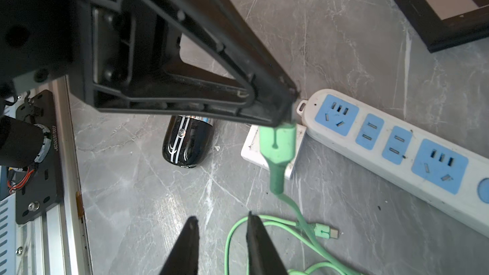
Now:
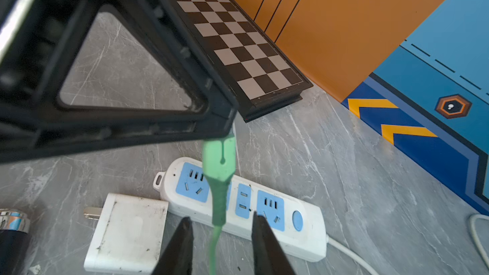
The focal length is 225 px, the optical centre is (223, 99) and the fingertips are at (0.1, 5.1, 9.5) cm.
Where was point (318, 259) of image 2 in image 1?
out of view
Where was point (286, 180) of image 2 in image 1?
out of view
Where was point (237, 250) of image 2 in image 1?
[381, 191]
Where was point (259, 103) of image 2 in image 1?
[459, 24]
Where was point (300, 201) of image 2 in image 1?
out of view
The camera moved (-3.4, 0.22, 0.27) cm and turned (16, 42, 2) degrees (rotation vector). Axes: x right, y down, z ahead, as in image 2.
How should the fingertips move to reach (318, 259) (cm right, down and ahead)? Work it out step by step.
Same point in image 1: out of view, so can't triangulate
Depth by eye ≈ 24.6 cm
Right of the camera ≈ 10.5 cm
Down from the camera ≈ 16.3 cm
From the fingertips = (right, down, depth) − fingertips = (10.5, 16.3, 24.6) − (0.1, 5.1, 9.5) = (10.4, 11.2, 15.1) cm
Would closing now pinch that exact spot? no
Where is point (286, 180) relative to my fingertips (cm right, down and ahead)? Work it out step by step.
Same point in image 1: out of view, so can't triangulate
Depth by eye ≈ 31.7 cm
Right of the camera ≈ 8.8 cm
Down from the camera ≈ 10.6 cm
From the fingertips = (right, down, depth) − fingertips = (8.8, 10.6, 31.7) − (0.1, 5.1, 9.5) = (8.7, 5.5, 22.2) cm
Would closing now pinch that exact spot? no
